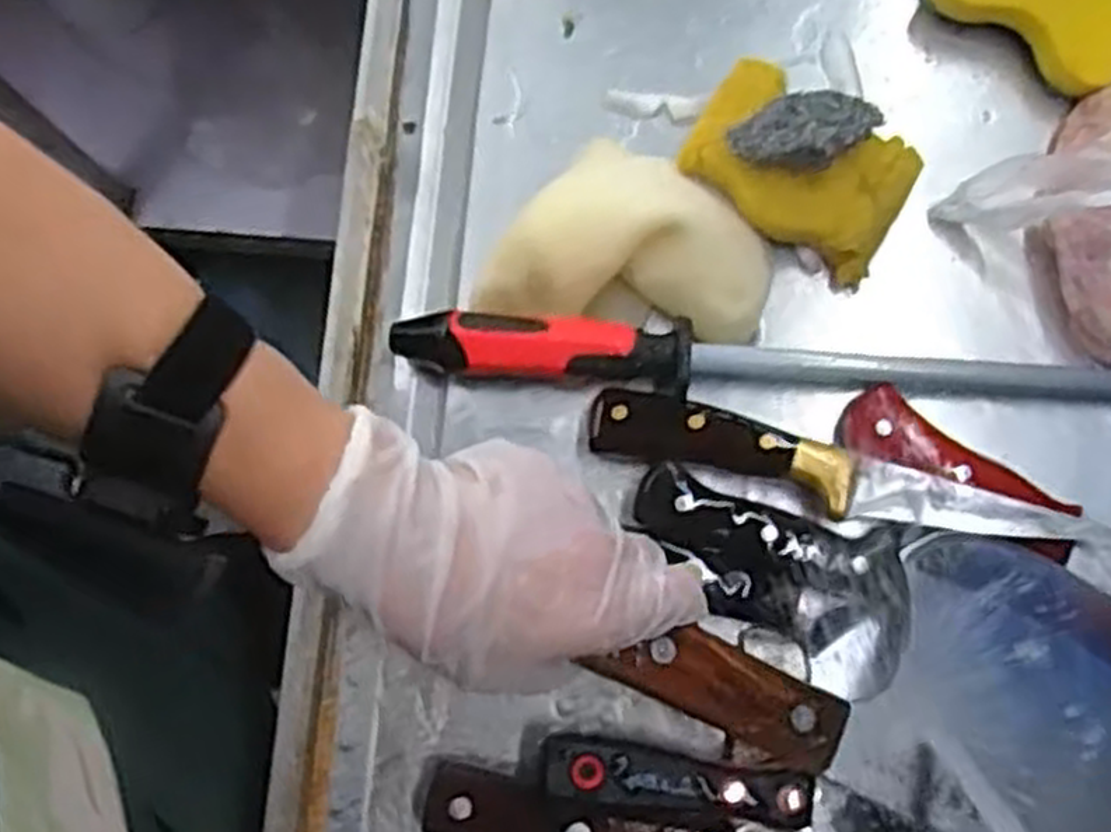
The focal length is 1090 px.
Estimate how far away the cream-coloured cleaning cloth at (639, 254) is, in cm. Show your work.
Opposite edges: (497, 241), (772, 277)
Actual size ≈ 13.2 cm
Apparent size = √((772 - 497)² + (277 - 241)²) = 277 px
Depth = focal length · actual size / apparent size = 1090 · 13.2 / 277 = 51.9 cm
